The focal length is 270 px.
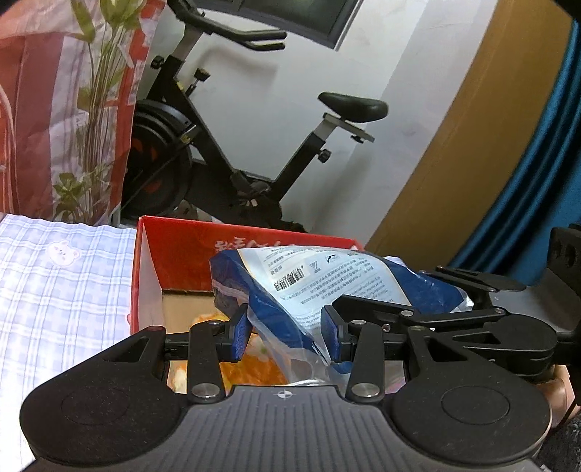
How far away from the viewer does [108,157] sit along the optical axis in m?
0.655

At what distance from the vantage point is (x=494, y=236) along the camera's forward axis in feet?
2.337

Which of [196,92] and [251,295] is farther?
[196,92]

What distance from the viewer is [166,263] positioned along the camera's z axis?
0.310m

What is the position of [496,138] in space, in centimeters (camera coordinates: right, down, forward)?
(60.4, -30.9, 55.3)

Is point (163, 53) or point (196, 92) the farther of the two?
point (196, 92)

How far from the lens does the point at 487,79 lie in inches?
18.05

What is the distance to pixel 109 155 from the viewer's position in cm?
65.8

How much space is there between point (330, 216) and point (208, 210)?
574mm

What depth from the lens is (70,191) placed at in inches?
20.58

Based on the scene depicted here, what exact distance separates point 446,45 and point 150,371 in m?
1.112

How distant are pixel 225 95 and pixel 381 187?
0.753 metres

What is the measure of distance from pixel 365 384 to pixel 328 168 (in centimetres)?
128.3

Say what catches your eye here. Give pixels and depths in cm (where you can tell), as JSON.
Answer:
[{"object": "blue-white bag", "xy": [309, 283], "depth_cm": 16.4}, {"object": "red box", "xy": [145, 276]}, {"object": "exercise bike", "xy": [214, 147], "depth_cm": 91.0}]

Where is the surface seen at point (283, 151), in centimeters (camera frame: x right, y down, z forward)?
(-0.7, -43.3, 119.7)

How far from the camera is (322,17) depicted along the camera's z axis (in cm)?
91.9

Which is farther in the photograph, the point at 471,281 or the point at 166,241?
the point at 166,241

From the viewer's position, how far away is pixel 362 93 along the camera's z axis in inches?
41.13
